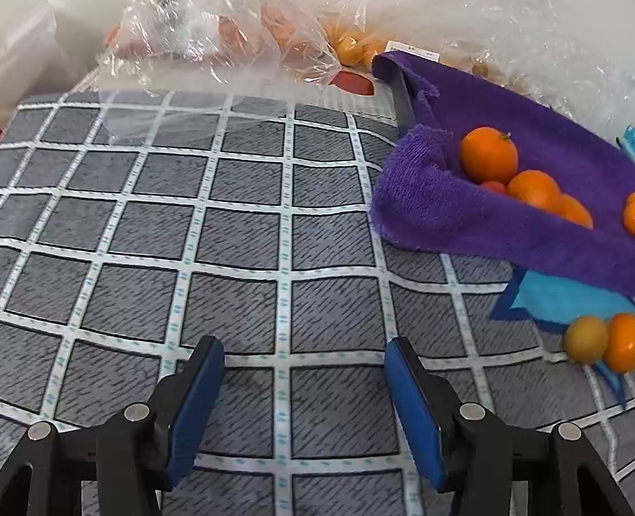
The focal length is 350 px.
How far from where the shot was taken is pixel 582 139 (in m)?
0.30

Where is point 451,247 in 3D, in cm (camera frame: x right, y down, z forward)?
(6.9, -0.5, 17.1)

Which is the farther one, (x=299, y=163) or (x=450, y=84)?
(x=450, y=84)

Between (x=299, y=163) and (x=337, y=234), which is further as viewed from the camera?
(x=299, y=163)

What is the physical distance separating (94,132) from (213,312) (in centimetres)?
14.9

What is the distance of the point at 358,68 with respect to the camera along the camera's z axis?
32.8 centimetres

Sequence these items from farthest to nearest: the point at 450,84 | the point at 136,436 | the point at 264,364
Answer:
the point at 450,84
the point at 264,364
the point at 136,436

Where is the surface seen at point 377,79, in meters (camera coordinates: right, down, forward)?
(0.061, -0.177, 0.313)

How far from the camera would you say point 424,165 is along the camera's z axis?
15.3 centimetres

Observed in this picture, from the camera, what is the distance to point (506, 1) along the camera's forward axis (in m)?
0.30

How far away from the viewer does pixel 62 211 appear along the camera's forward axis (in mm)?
143

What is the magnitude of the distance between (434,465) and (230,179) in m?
0.16

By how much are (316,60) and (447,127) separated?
0.396 feet

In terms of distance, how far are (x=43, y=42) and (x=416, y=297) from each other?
1.489ft

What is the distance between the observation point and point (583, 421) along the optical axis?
12.1 cm

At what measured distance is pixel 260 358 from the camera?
0.12 meters

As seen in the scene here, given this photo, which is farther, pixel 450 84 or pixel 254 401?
pixel 450 84

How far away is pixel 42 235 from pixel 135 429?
0.408 feet

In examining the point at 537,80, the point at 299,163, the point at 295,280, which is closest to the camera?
the point at 295,280

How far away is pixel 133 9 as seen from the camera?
0.669 feet

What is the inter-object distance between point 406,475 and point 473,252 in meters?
0.12

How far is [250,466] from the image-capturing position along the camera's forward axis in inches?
3.83

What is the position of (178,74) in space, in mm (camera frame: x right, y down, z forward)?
(-98, -131, 212)
